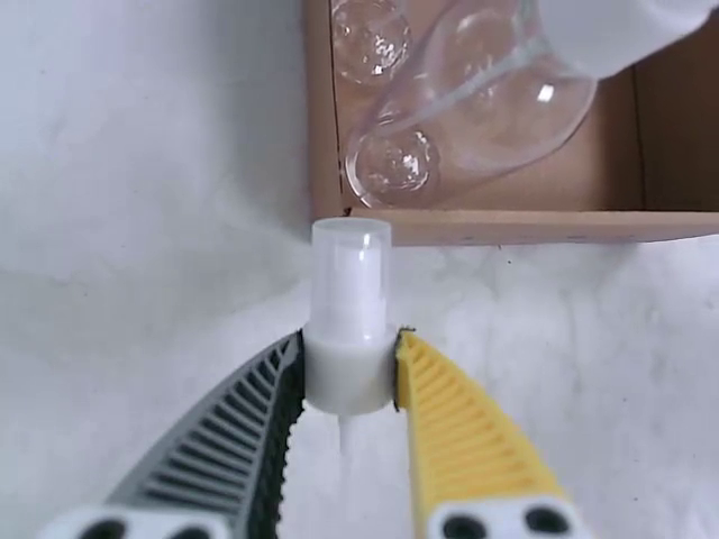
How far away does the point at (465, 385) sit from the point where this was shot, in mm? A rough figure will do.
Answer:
110 mm
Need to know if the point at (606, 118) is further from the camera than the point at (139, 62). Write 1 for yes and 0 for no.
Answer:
1
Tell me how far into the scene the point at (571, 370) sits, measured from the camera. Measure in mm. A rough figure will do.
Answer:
219 mm
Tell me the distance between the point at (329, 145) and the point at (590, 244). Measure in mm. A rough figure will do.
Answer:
134 mm
